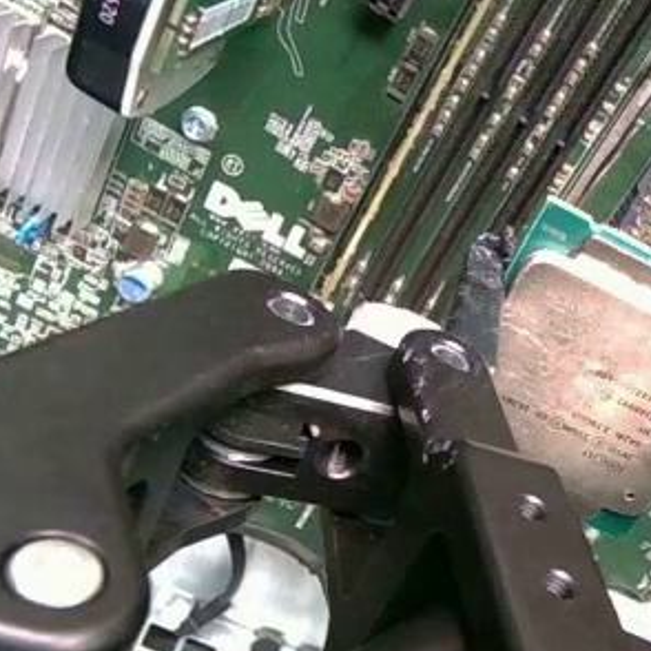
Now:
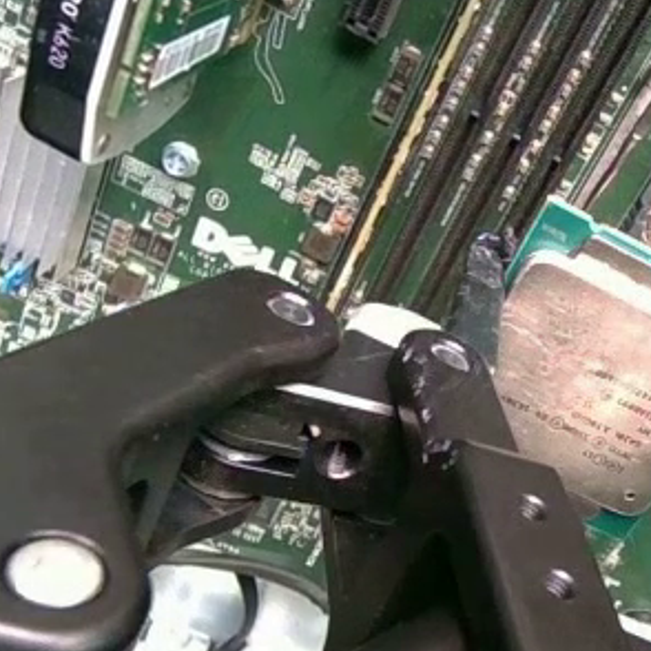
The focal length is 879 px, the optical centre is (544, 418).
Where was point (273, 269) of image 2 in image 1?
[281, 236]
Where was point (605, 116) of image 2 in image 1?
[608, 105]
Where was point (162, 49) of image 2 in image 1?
[204, 13]
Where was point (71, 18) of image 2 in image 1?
out of view
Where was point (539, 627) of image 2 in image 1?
on the gripper
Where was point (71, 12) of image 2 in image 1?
out of view
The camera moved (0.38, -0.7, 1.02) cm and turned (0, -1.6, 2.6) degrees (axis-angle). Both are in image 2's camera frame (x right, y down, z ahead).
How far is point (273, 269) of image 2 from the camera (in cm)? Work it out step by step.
Match in image 1: (281, 236)
Lens distortion: small
With the camera's turn undone = (281, 236) rotated by (0, 1.6, -2.6) degrees = (300, 249)
Disparity in x = 300 - 273 = 27 px
Pixels from centre = 300 - 544 = -244 px
Depth = (focal length * move right - pixels from centre * move ahead) / disparity = (879 * 0.38 - (-244) * 1.02) / 27 = (334.02 - (-248.88)) / 27 = 582.9 / 27 = 21.6 cm
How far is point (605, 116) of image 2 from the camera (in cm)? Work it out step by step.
Match in image 1: (608, 105)
Lens distortion: small
With the camera's turn undone = (608, 105) rotated by (0, 1.6, -2.6) degrees = (618, 101)
Disparity in y = 101 - 116 = -15 px
Pixels from centre = 101 - 418 = -317 px
Depth = (focal length * move down - pixels from centre * move ahead) / disparity = (879 * (-0.7) - (-317) * 1.02) / (-15) = (-615.3 - (-323.34)) / (-15) = -291.96 / (-15) = 19.5 cm
